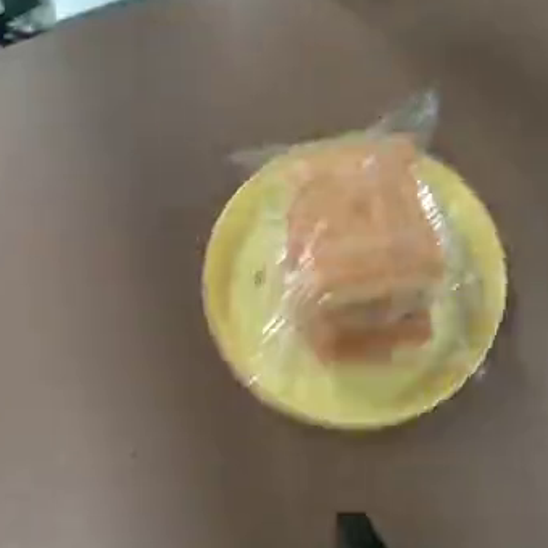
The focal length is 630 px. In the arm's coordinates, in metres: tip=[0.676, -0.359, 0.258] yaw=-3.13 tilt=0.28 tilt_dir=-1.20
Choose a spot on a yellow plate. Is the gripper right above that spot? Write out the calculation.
Yellow plate: at (250, 350)
Going straight down, the gripper lands at: (222, 449)
Gap right in the image: about 0.020 m
Gap up in the image: about 0.064 m
Image right, in the arm's axes = (cos(yaw), sin(yaw)) = (cos(-3.13), sin(-3.13)) = (-1.000, -0.012)
Image up, in the arm's axes = (-sin(yaw), cos(yaw)) = (0.012, -1.000)
Move = gap right * image right + gap up * image up = 0.020 * (-1.000, -0.012) + 0.064 * (0.012, -1.000) = (-0.019, -0.064) m
Goal = tip + move = (0.676, -0.359) + (-0.019, -0.064) = (0.657, -0.423) m
Length of the move = sqrt((-0.019)^2 + (-0.064)^2) = 0.067 m
Lined up (within 0.02 m)? 0.067 >= 0.02, so no
